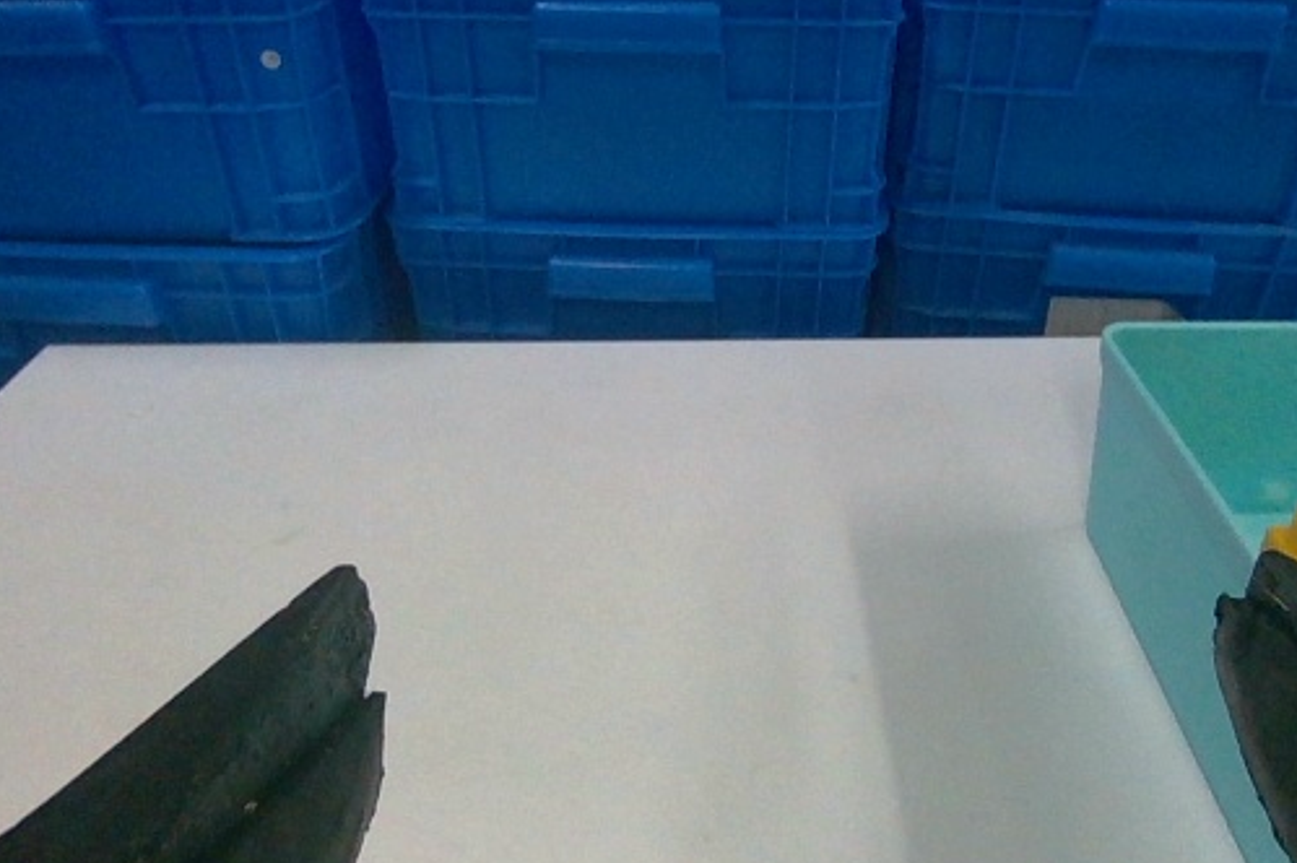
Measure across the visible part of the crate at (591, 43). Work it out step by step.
Real size ≈ 28.8 cm
Edges: (378, 38), (893, 51)
Size in pixels = √((893 − 378)² + (51 − 38)²) = 515 px
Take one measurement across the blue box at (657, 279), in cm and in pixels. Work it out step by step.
Real size ≈ 28.9 cm
Edges: (411, 279), (869, 279)
Size in pixels = 869 − 411 = 458 px
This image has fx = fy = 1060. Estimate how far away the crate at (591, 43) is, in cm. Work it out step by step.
Distance from the camera = focal length × real size / size in pixels = 1060 × 28.8 / 515 = 59.3 cm
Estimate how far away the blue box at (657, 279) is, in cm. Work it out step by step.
Distance from the camera = focal length × real size / size in pixels = 1060 × 28.9 / 458 = 66.9 cm
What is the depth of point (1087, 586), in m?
0.446
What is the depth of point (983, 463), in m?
0.521
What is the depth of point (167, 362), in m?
0.595
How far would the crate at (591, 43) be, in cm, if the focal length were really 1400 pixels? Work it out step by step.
Distance from the camera = focal length × real size / size in pixels = 1400 × 28.8 / 515 = 78.3 cm
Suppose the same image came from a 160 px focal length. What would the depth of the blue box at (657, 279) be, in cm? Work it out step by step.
Distance from the camera = focal length × real size / size in pixels = 160 × 28.9 / 458 = 10.1 cm
